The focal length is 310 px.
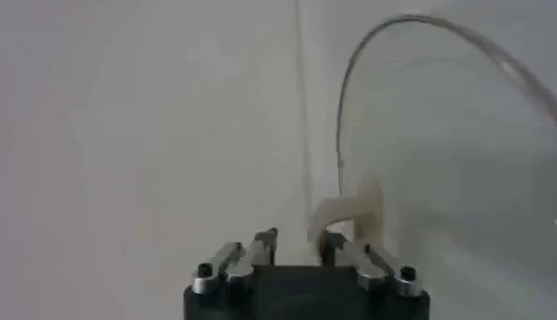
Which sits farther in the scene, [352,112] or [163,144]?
[163,144]

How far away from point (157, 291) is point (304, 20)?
0.556 meters

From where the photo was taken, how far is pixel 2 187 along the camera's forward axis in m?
0.524

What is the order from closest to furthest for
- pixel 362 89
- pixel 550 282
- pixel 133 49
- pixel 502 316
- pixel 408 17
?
pixel 550 282 < pixel 502 316 < pixel 408 17 < pixel 362 89 < pixel 133 49

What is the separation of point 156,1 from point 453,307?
1.915 feet

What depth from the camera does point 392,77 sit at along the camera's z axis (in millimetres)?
270

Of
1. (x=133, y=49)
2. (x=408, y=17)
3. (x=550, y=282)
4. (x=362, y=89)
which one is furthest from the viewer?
(x=133, y=49)

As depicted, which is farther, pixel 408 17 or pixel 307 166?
pixel 307 166

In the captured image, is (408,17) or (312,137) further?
(312,137)

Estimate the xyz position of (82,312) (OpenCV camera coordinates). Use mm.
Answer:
(-359, 280, 567)

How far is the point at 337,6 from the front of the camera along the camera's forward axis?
0.373 m

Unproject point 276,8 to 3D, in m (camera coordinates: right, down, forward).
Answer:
(-0.003, -0.267, 0.546)

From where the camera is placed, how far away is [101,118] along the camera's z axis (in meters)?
0.532

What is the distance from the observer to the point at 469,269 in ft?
0.671

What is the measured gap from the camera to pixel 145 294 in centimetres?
57.6

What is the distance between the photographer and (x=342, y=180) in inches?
17.09

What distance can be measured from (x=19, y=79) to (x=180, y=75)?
0.252m

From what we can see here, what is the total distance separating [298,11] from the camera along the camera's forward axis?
0.550 m

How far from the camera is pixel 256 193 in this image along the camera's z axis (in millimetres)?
580

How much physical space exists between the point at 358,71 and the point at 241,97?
26.9 centimetres

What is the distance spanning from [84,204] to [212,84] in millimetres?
308

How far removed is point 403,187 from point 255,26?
404mm

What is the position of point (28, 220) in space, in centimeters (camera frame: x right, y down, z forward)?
(-43.2, 10.4, 53.7)
